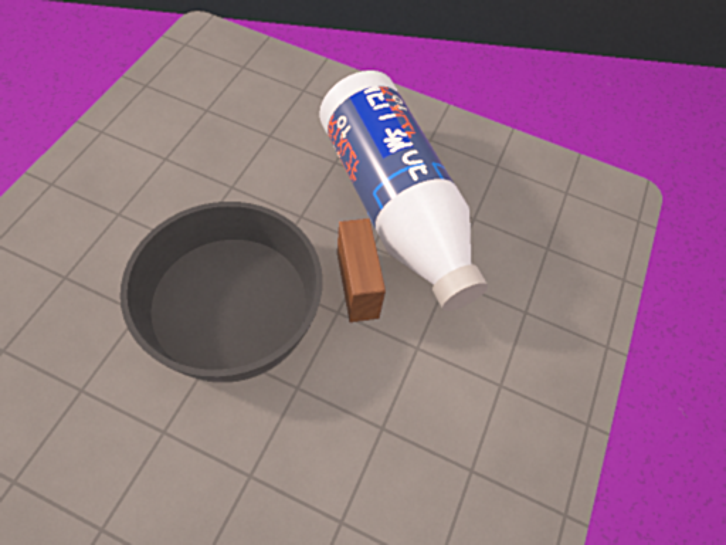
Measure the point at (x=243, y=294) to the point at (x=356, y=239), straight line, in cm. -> Approximately 8 centimetres.
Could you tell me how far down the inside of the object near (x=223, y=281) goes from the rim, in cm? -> Approximately 3 centimetres.
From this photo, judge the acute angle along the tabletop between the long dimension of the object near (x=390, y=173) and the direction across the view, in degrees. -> Approximately 67 degrees.
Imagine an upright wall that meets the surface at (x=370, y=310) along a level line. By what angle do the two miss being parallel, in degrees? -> Approximately 0 degrees.
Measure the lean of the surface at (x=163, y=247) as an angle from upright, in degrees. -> Approximately 13 degrees.
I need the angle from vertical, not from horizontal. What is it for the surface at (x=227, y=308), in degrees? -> Approximately 90 degrees.
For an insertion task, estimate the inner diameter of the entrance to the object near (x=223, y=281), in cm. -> Approximately 11 centimetres.
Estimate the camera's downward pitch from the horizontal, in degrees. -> Approximately 60 degrees.
